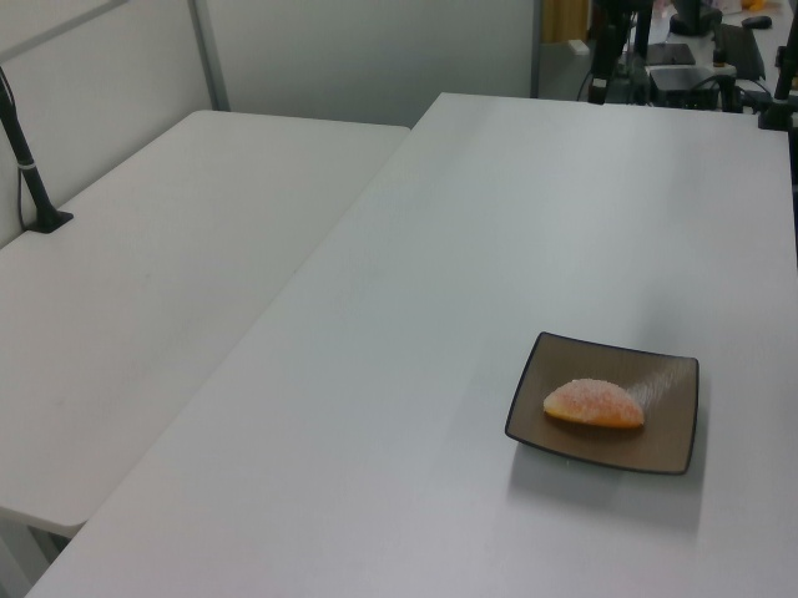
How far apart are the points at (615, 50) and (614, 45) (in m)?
0.006
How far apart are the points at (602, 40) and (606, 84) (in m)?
0.07
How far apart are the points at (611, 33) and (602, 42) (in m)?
0.01
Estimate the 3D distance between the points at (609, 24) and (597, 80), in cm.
6.8
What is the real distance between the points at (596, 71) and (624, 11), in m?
0.08
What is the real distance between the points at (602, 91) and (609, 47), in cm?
5.8
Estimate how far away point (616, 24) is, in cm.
94.6
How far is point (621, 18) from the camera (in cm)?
94.0
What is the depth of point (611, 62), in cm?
94.0
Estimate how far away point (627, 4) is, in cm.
92.9
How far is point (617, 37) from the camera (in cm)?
92.4
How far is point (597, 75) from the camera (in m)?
0.95
